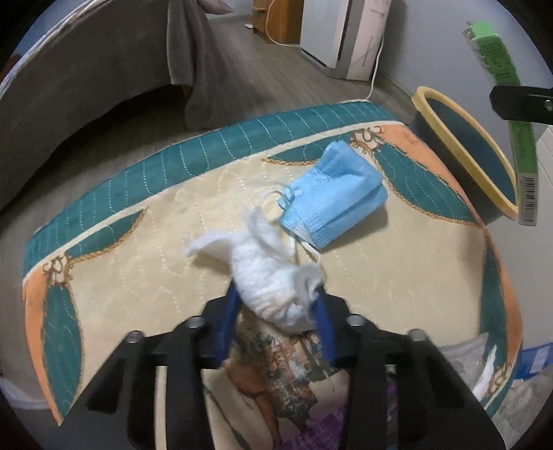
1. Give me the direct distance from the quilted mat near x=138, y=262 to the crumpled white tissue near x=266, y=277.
Around 3.8 inches, point to point.
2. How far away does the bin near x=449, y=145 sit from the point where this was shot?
Its depth is about 6.6 inches.
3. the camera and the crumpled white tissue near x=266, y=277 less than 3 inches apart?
No
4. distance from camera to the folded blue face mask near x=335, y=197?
It's about 5.3 inches away.
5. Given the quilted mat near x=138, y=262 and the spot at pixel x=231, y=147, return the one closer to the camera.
the quilted mat near x=138, y=262
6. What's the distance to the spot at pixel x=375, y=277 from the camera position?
The depth is 5.3 inches.
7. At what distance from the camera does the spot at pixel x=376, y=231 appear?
That's 5.9 inches.
